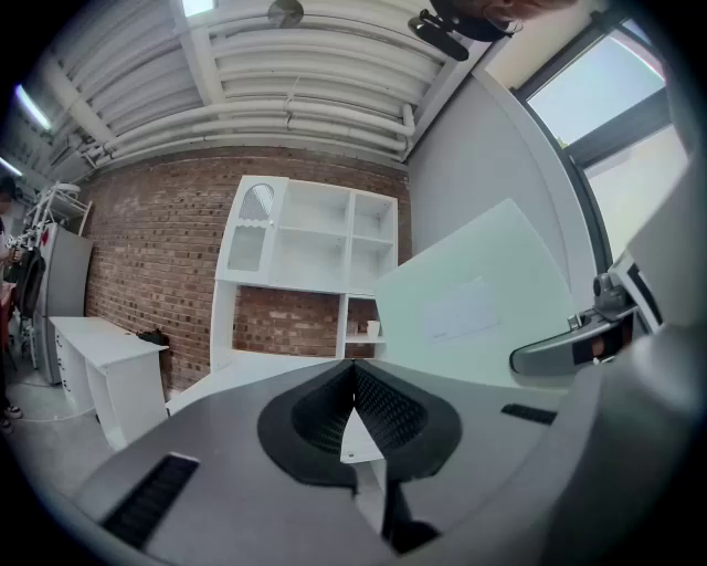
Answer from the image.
how far apart the shelf at x=309, y=254 and the point at x=475, y=299
Measure in cm.
106.0
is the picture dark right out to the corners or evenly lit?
the corners are black from the round fisheye view, while the middle is fairly well lit.
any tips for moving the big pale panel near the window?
grip it firmly by its edges and move it slowly so the corners don't knock into anything.
Verify: the shelf at x=309, y=254 has smaller depth from the camera than the point at x=475, y=299.
No
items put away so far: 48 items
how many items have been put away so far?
48 items
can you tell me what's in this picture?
it's a fisheye view past a grey gripper with black pads, showing a room with a brick wall, a white hutch with shelves, a white desk, a pale panel and a window on the right.
depth of the point at x=219, y=169
Measure in cm.
108.3
